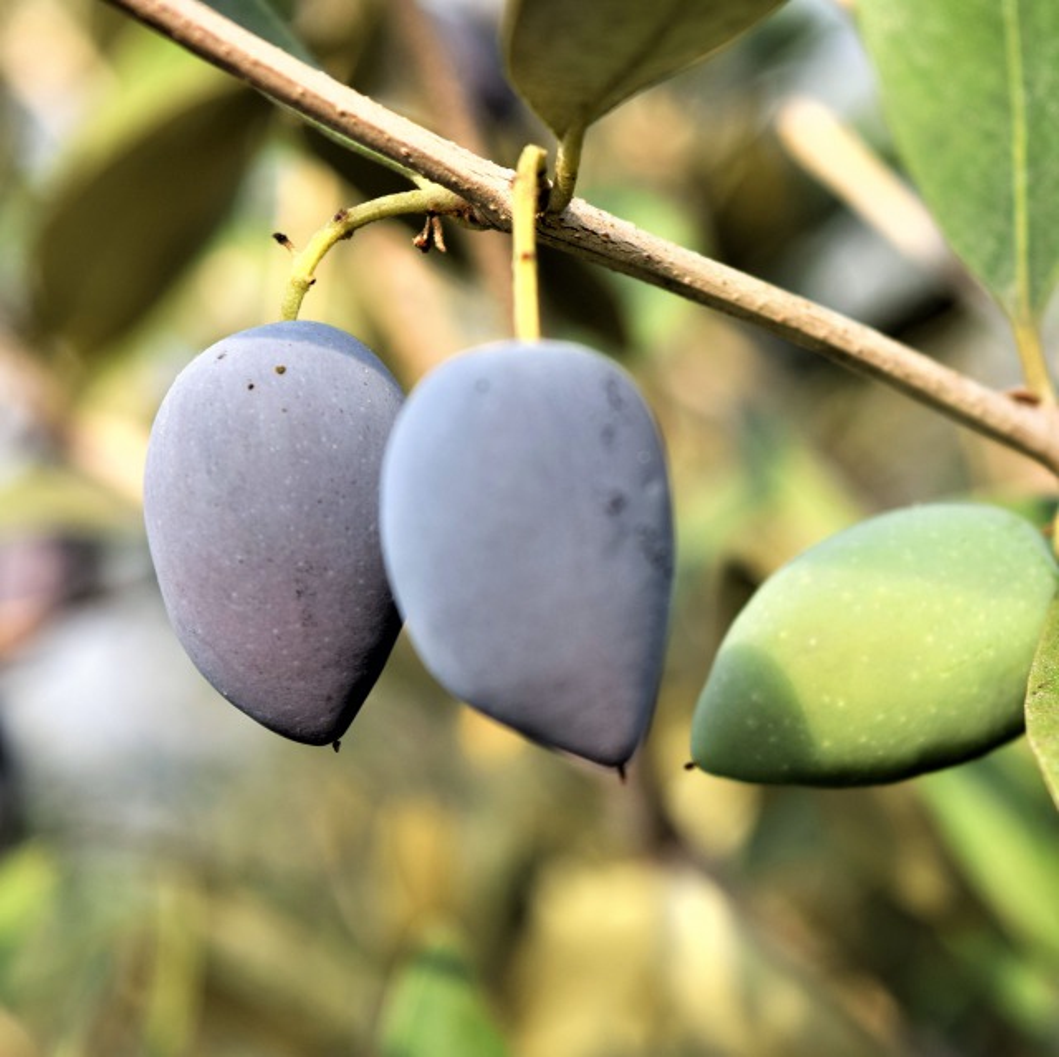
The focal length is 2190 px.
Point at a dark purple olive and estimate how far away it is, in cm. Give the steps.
Position in the image: (533, 543)
Endpoints: (493, 344), (579, 755)
Size in the image = √((579 − 493)² + (755 − 344)²) = 420 px
Real size ≈ 2.3 cm
Depth = focal length × real size ÷ size in the image = 2190 × 2.3 ÷ 420 = 12.0 cm
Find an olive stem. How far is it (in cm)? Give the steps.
Position in the image: (527, 242)
Endpoints: (525, 339), (530, 144)
Size in the image = √((530 − 525)² + (339 − 144)²) = 195 px
Real size ≈ 1.1 cm
Depth = focal length × real size ÷ size in the image = 2190 × 1.1 ÷ 195 = 12.4 cm
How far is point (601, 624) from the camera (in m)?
0.118
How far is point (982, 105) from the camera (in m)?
0.175
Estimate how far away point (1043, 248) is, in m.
0.174
